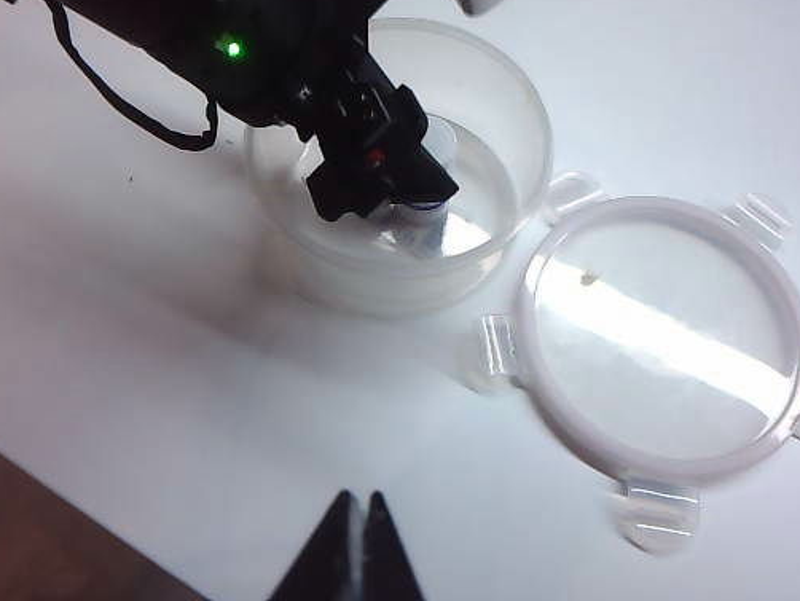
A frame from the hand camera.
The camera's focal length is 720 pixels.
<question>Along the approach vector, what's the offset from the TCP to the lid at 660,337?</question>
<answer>24.1 cm</answer>
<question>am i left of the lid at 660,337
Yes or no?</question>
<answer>yes</answer>
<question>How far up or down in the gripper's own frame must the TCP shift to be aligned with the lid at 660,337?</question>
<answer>down by 17.9 cm</answer>
